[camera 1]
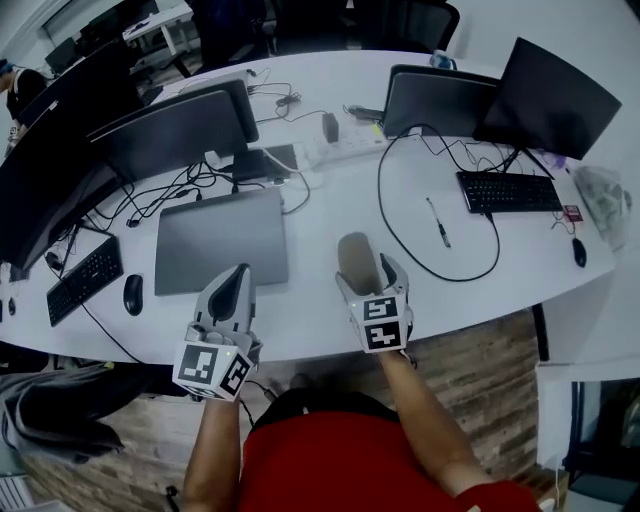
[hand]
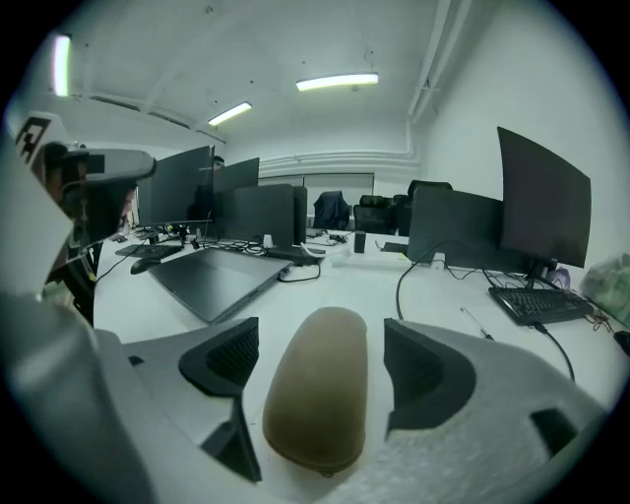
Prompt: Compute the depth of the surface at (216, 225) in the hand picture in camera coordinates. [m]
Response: Approx. 0.7 m

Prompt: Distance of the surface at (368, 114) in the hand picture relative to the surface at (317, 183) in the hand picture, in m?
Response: Approx. 2.0 m

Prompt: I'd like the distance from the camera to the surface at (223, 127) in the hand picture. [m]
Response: Approx. 3.6 m

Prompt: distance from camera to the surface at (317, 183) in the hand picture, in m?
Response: Approx. 3.7 m

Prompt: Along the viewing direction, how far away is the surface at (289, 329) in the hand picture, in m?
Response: Approx. 0.2 m

